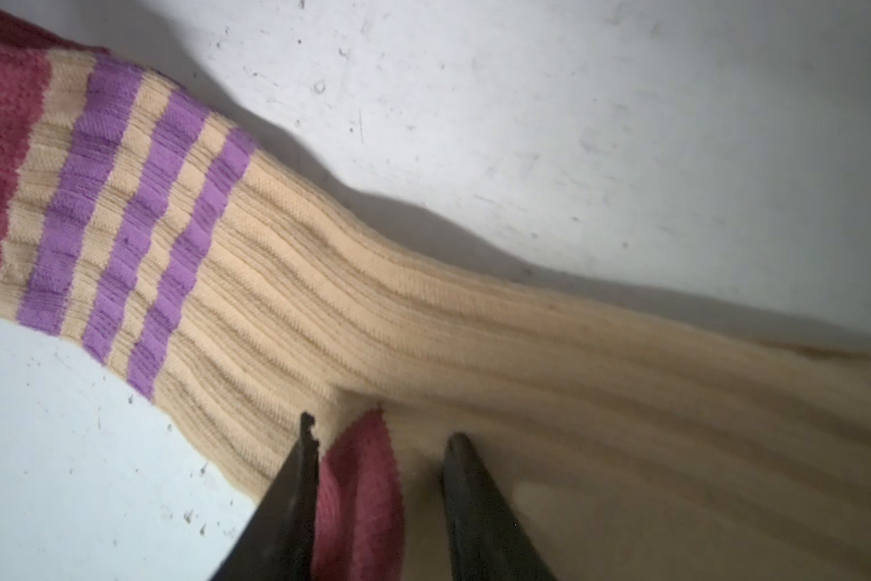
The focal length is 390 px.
Viewed through the wrist-mounted camera, the sock is displaced vertically from the gripper's boresight by 16 mm up.
For the fingers to line up with the sock, the hand should shift 62 mm right.
